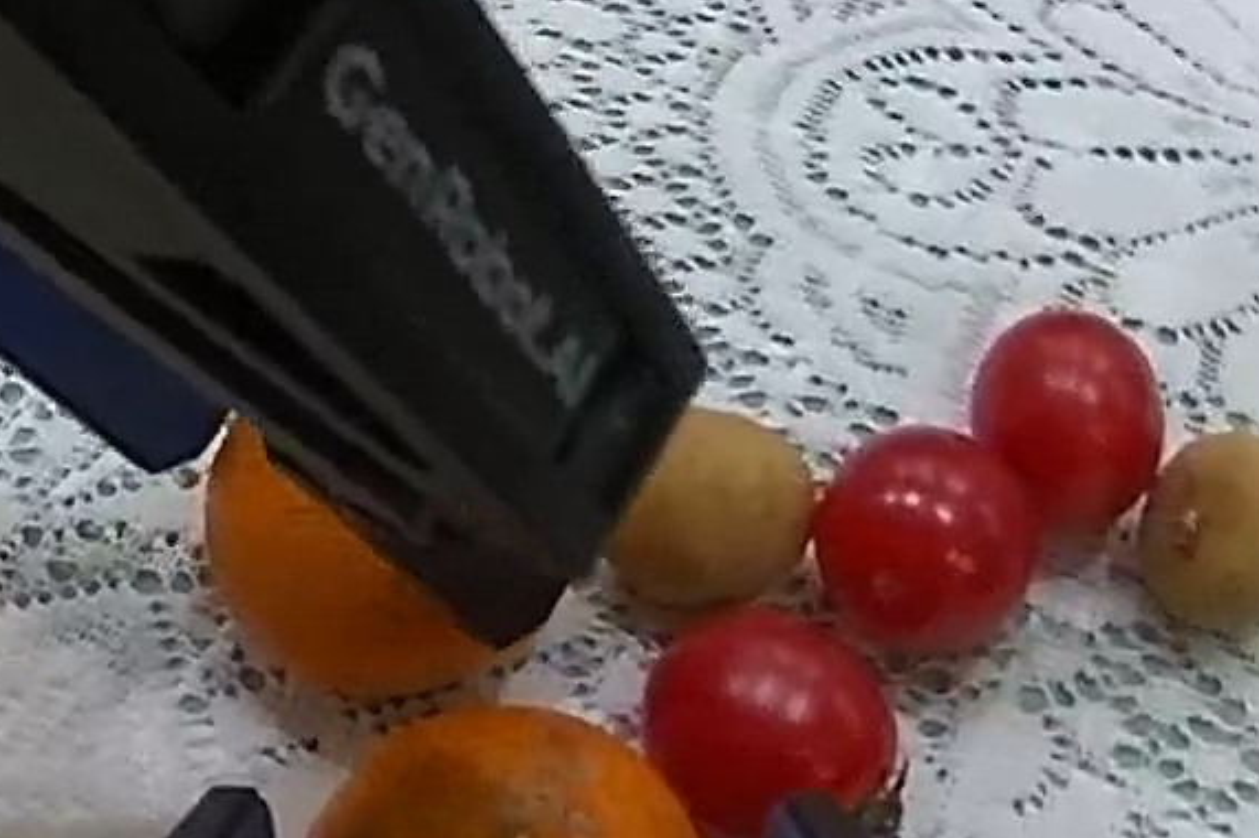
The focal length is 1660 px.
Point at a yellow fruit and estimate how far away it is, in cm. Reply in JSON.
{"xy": [715, 530], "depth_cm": 20.7}
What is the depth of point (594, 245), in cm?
10.1
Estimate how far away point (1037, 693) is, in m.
0.216
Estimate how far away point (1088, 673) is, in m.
0.217
